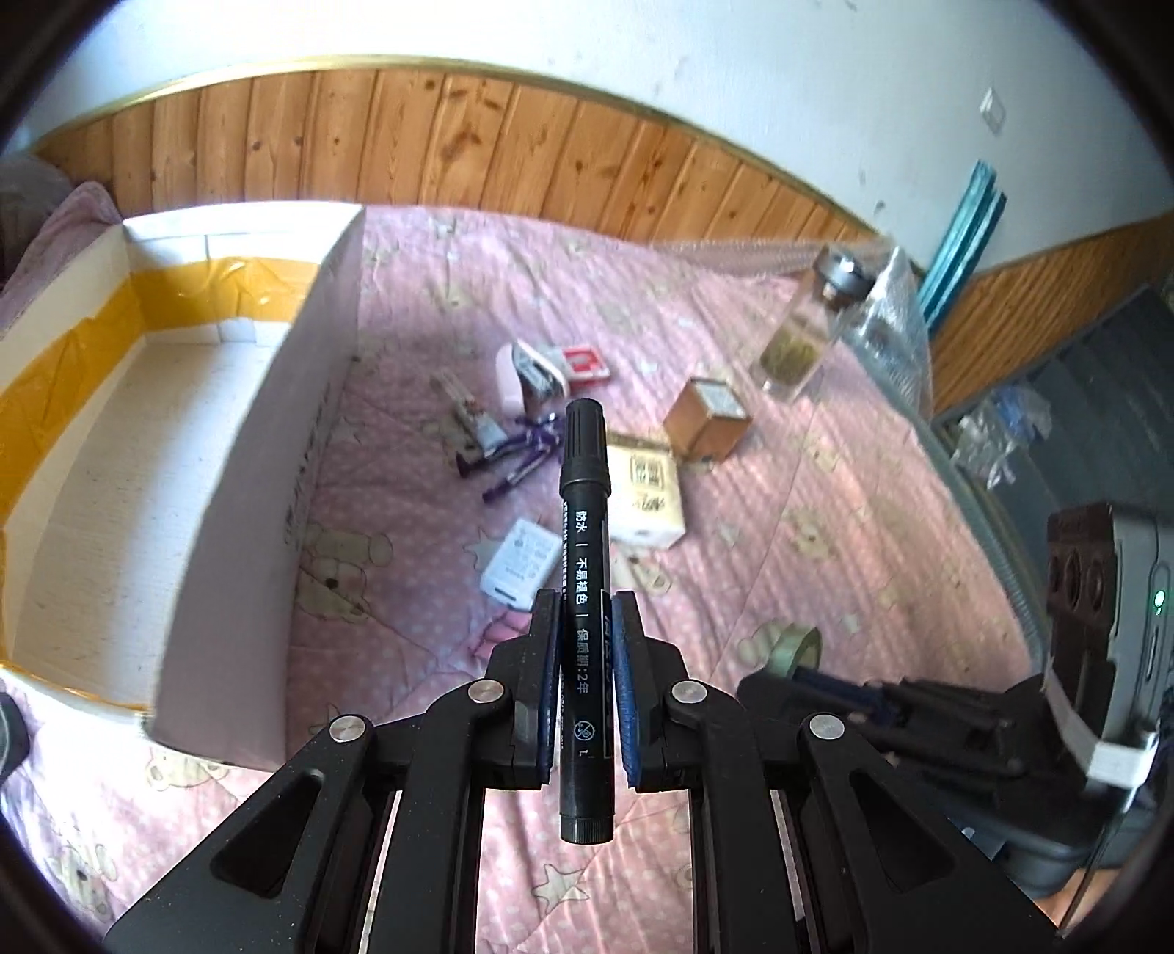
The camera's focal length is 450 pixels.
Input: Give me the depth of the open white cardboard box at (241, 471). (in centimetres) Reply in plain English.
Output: The camera sees the open white cardboard box at (241, 471) at a depth of 11.3 centimetres.
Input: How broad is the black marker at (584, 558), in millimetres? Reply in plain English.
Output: The width across the black marker at (584, 558) works out to 12 millimetres.
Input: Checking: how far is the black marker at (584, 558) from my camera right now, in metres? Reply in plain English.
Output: The black marker at (584, 558) is at a depth of 0.122 metres.
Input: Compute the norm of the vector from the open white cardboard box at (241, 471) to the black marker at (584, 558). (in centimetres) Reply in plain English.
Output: Taking depth into account, the open white cardboard box at (241, 471) and the black marker at (584, 558) are 11.0 centimetres apart.
